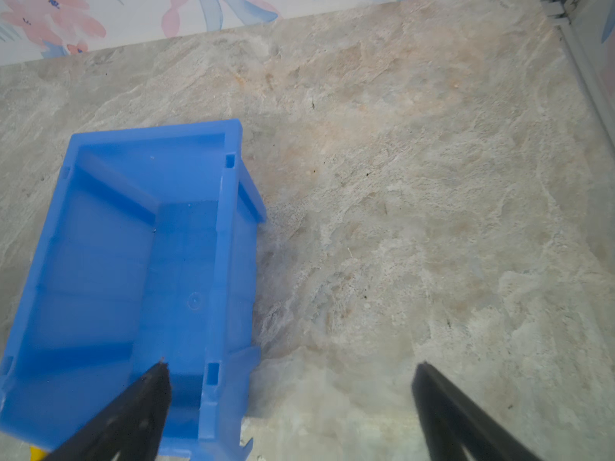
sensor-to-pixel <324, 33> distance: 37.6 centimetres.
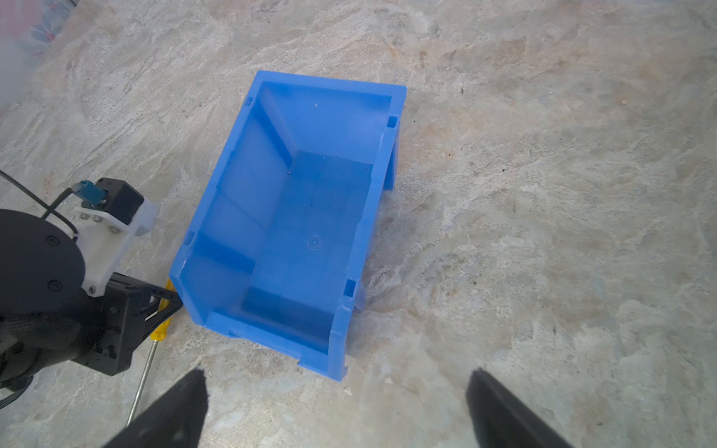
sensor-to-pixel <505, 415> distance: 7.7 centimetres.
